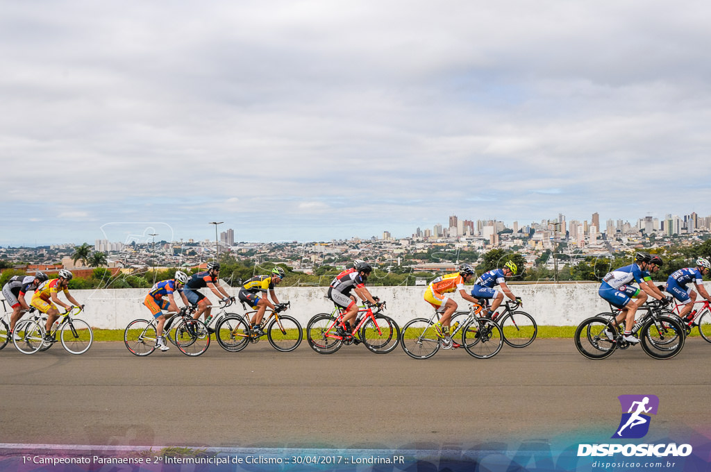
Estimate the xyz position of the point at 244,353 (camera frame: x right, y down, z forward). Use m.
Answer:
(-2.12, 2.25, 11.17)

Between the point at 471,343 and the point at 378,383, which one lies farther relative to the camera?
the point at 471,343

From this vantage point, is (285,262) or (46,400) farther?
(285,262)

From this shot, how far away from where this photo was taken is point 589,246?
19656 mm

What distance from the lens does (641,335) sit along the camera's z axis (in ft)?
32.3

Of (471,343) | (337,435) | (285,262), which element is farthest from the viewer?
(285,262)

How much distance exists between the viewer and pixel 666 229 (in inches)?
957

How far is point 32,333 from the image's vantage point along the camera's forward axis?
37.9 feet

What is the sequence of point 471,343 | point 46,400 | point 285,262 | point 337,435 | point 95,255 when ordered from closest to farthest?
point 337,435
point 46,400
point 471,343
point 285,262
point 95,255

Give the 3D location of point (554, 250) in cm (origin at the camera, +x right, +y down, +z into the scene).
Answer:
(576, 41, 1691)

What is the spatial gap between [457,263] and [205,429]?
10.7 meters

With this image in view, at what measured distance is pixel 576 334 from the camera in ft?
32.4

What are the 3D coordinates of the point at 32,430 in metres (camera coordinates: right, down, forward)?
(-3.41, 2.06, 6.18)

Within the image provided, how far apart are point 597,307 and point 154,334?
422 inches

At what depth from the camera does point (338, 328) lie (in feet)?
35.8

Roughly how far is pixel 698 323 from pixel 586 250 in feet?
23.3

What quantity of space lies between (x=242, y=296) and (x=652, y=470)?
8.16 meters

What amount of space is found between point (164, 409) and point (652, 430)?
539 cm

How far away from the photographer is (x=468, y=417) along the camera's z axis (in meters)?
6.44

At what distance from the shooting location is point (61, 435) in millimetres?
5992

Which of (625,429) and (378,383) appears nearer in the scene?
(625,429)

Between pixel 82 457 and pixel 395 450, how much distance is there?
2.84 meters

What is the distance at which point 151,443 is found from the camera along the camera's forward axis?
5691 mm
